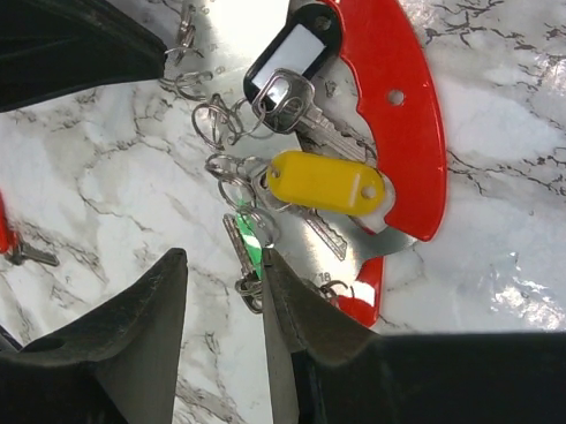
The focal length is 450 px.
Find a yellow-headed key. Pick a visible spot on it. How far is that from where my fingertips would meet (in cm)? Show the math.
Where the fingertips would meet: pixel (221, 258), depth ≈ 14.9 cm
Yellow-headed key: pixel (304, 179), depth ≈ 19.1 cm
Forward = object depth - fingertip depth = 19.1 - 14.9 = 4.2 cm
Right of the fingertips ≈ 3.3 cm
Down from the fingertips ≈ -2.8 cm
Straight-line distance = √(forward² + right² + down²) = √(4.2² + 3.3² + (-2.8)²) = 6.0 cm
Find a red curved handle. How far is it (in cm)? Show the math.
Position in the image: (382, 52)
Edge pixels: (359, 101), (431, 78)
Apparent size = √((431 - 359)² + (101 - 78)²) = 76 px
Real size ≈ 2.8 cm
Distance from the camera = focal length · real size / apparent size = 450 · 2.8 / 76 = 16.6 cm
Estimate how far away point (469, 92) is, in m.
0.168
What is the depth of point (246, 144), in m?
0.214
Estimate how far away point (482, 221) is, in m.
0.176
